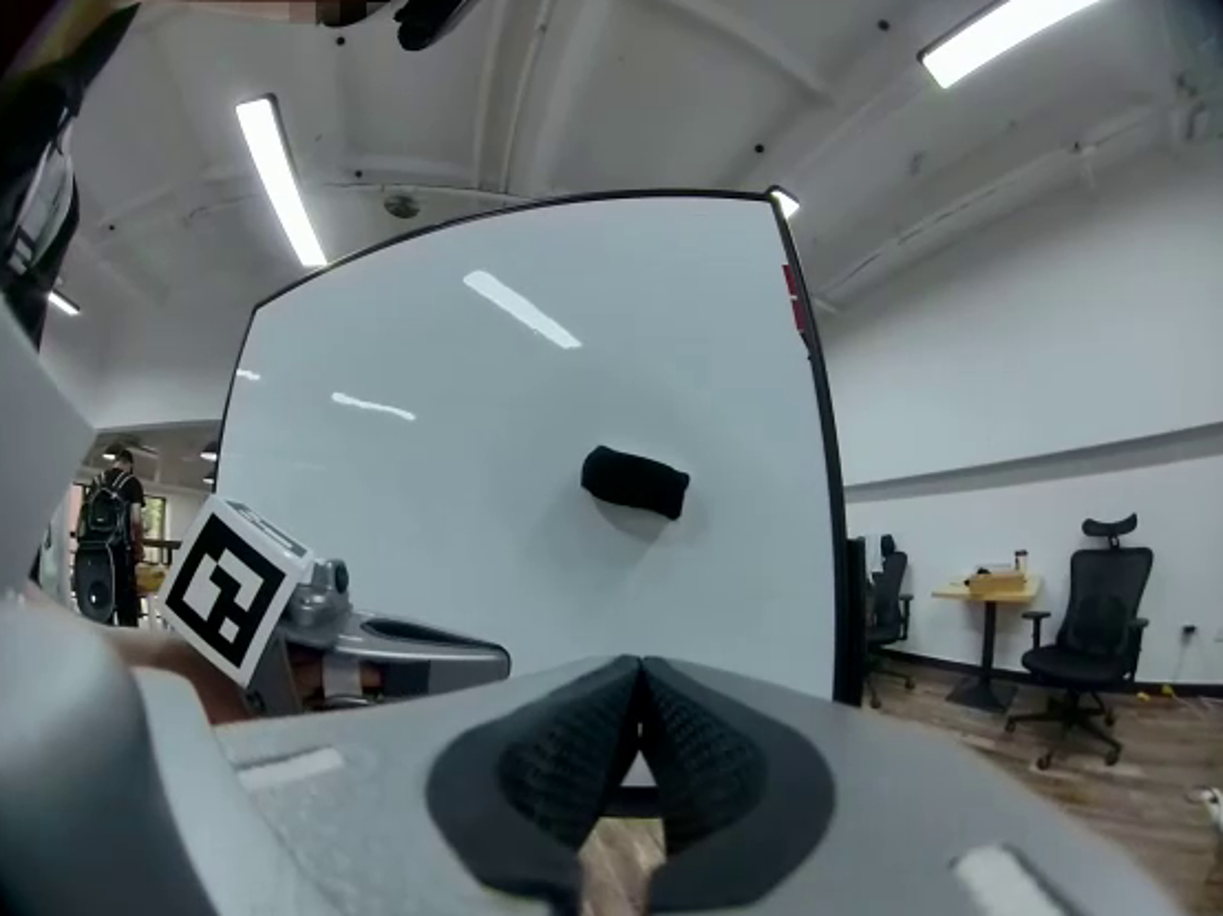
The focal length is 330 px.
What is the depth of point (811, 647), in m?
0.365
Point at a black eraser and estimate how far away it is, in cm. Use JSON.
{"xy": [636, 482], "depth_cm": 35.6}
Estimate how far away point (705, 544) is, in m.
0.384
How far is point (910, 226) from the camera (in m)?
1.550
